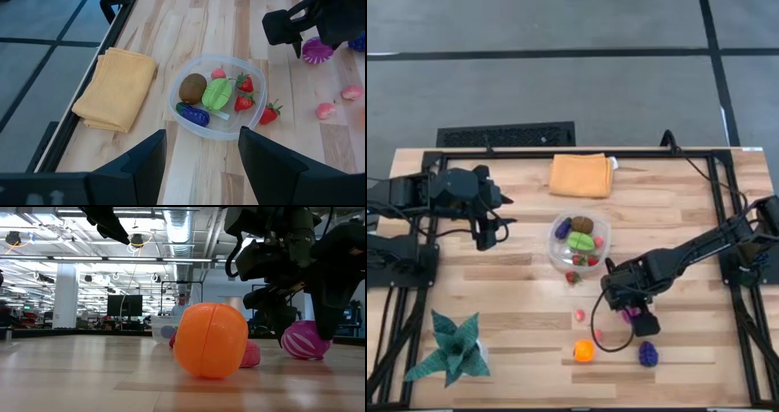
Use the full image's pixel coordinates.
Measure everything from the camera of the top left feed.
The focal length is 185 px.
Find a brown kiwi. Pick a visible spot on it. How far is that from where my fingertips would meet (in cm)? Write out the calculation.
Where the fingertips would meet: pixel (201, 136), depth ≈ 11.0 cm
Brown kiwi: pixel (193, 87), depth ≈ 35.2 cm
Ahead = object depth − fingertip depth = 35.2 − 11.0 = 24.2 cm
Right of the fingertips ≈ 0.6 cm
Down from the fingertips ≈ -5.1 cm
Straight-line distance = √(ahead² + right² + down²) = √(24.2² + 0.6² + (-5.1)²) = 24.7 cm
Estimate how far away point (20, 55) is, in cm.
185.4
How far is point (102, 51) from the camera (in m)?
0.480
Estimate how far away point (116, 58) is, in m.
0.430
